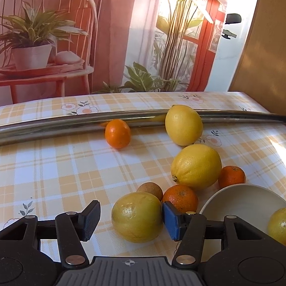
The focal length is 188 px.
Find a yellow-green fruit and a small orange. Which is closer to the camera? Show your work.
Yellow-green fruit: pixel (283, 226), depth ≈ 15.0 cm
Small orange: pixel (117, 134), depth ≈ 23.8 cm
Depths: 15.0 < 23.8
Closer: yellow-green fruit
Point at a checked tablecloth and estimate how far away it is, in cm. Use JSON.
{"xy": [8, 171], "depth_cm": 20.0}
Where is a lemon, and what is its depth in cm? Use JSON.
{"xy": [183, 124], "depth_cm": 24.8}
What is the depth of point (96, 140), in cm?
26.2
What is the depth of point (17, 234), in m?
0.074
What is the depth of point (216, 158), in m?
0.196
